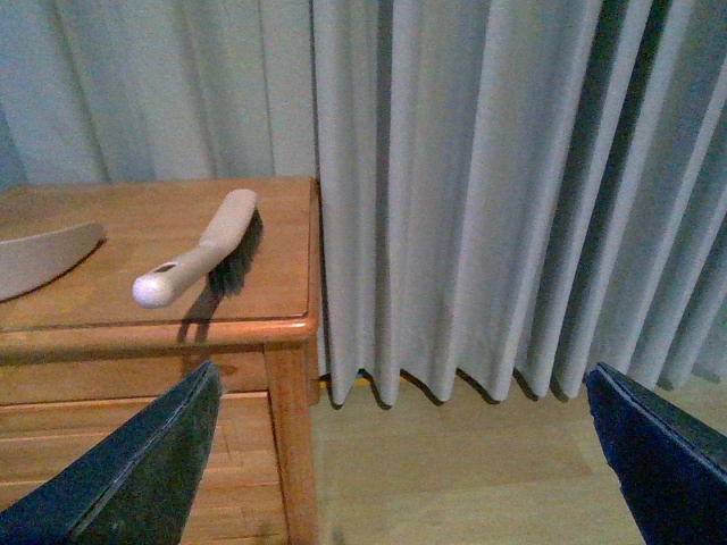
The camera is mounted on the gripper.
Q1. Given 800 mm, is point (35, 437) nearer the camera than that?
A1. yes

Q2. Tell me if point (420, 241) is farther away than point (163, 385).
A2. yes

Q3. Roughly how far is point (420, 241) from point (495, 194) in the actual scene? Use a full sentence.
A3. Measured point to point, point (420, 241) and point (495, 194) are 161 mm apart.

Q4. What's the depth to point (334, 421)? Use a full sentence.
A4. From where the picture was taken, point (334, 421) is about 1005 mm away.

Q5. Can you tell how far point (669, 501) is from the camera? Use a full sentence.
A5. Point (669, 501) appears at a camera distance of 78 mm.

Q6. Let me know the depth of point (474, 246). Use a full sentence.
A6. Relative to the camera, point (474, 246) sits at a depth of 849 mm.

